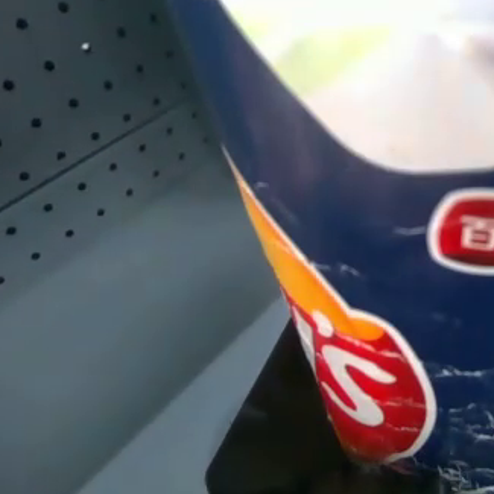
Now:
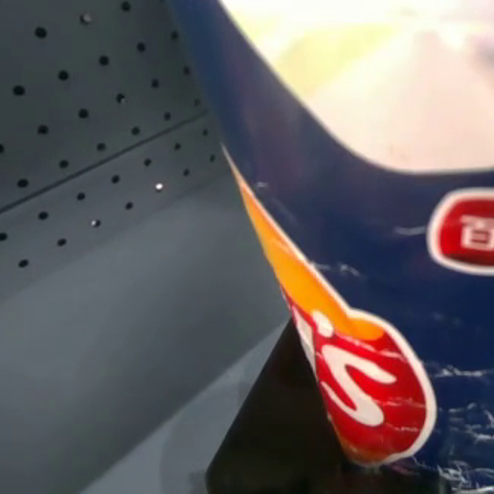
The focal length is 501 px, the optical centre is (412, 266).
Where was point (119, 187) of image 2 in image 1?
[117, 175]
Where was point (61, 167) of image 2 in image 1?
[59, 159]
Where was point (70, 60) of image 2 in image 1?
[54, 51]
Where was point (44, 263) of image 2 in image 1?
[52, 254]
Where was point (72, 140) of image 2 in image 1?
[66, 131]
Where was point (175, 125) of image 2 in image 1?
[165, 109]
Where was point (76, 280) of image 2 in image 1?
[84, 268]
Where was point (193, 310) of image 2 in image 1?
[197, 289]
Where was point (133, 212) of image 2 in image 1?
[133, 199]
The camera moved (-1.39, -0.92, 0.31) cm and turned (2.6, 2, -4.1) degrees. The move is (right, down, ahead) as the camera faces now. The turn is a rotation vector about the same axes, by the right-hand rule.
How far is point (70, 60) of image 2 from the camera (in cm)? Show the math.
In image 1: (54, 51)
Lens distortion: small
Without the rotation = (54, 51) rotated by (-2.6, -2, 4.1) degrees = (50, 47)
Parallax in x = 50 − 70 = -20 px
Pixels from centre = 50 − 412 = -362 px
Depth = (focal length × move right − pixels from centre × move ahead) ÷ parallax = (501 × (-1.39) − (-362) × 0.31) ÷ (-20) = (-696.39 − (-112.22)) ÷ (-20) = -584.17 ÷ (-20) = 29.2 cm
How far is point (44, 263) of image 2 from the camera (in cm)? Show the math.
In image 1: (52, 254)
Lens distortion: small
Without the rotation = (52, 254) rotated by (-2.6, -2, 4.1) degrees = (26, 250)
Parallax in x = 26 − 44 = -18 px
Pixels from centre = 26 − 412 = -386 px
Depth = (focal length × move right − pixels from centre × move ahead) ÷ parallax = (501 × (-1.39) − (-386) × 0.31) ÷ (-18) = (-696.39 − (-119.66)) ÷ (-18) = -576.73 ÷ (-18) = 32.0 cm
